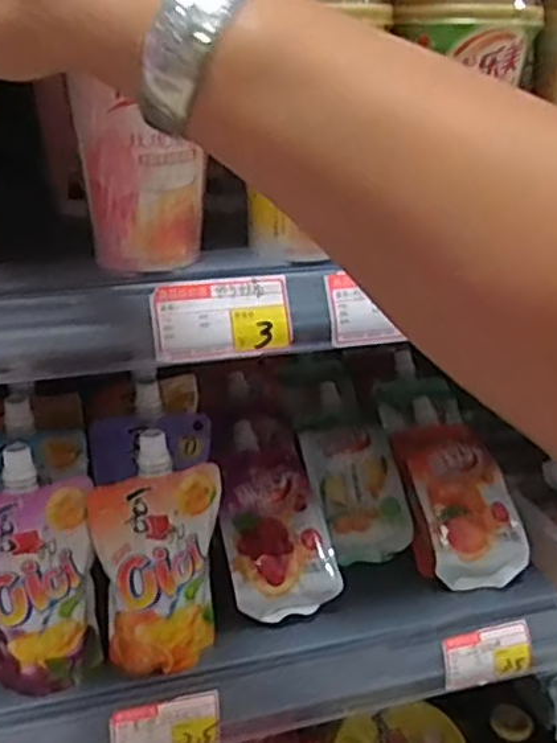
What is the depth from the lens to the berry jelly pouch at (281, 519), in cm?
59.1
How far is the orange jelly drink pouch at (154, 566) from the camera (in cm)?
49.5
